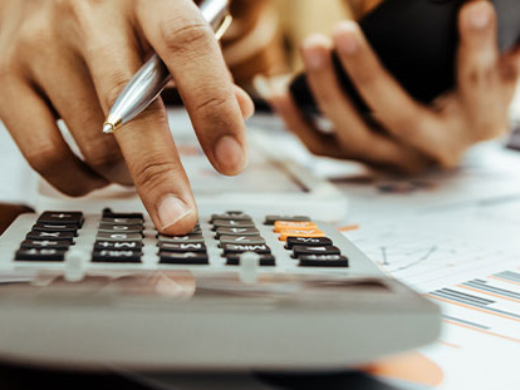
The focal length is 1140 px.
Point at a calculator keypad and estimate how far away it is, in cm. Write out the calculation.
Location: (182, 247)
Endpoints: (27, 237), (341, 250)
Apparent size = √((341 − 27)² + (250 − 237)²) = 314 px
Actual size ≈ 11.3 cm
Distance = focal length × actual size / apparent size = 1140 × 11.3 / 314 = 41.0 cm
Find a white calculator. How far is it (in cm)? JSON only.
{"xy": [181, 295], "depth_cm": 33.8}
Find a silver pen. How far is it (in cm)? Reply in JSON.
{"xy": [158, 69], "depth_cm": 45.0}
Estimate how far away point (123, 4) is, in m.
0.464
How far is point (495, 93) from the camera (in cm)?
66.4
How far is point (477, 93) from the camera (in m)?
0.656
